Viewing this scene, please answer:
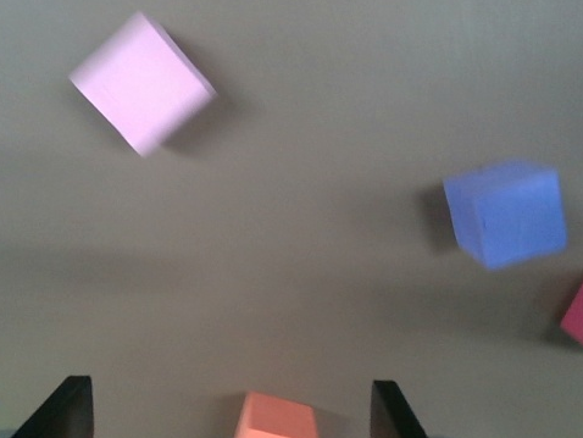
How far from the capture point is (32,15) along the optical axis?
33.7 centimetres

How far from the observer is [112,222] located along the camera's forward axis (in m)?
0.38

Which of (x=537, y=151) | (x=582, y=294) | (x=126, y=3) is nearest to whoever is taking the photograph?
(x=126, y=3)

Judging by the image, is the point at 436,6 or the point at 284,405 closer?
the point at 436,6

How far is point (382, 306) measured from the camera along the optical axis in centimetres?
42.4

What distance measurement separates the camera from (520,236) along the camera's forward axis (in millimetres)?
354

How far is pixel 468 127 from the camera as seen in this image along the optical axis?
388mm

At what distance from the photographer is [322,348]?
431 millimetres

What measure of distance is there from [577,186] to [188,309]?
0.35 metres

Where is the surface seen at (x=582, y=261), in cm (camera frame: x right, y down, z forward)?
(25.5, 3.8, 42.9)

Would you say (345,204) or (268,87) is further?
(345,204)

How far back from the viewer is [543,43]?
0.38m

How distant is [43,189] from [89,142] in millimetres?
56

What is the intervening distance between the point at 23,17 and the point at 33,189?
0.13 m

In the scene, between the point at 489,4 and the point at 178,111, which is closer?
the point at 178,111

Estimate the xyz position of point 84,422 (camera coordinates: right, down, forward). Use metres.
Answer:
(-0.064, 0.063, 0.141)

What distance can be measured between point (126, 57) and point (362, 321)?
0.29m

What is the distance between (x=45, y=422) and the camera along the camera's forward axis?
0.378ft

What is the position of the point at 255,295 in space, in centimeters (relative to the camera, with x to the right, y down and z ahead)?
(-3.2, 6.7, 41.2)

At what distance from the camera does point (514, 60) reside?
0.38 metres

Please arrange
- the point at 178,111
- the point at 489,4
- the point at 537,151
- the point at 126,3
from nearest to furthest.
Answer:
1. the point at 178,111
2. the point at 126,3
3. the point at 489,4
4. the point at 537,151

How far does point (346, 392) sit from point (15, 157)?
0.35 metres

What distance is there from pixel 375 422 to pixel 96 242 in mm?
308
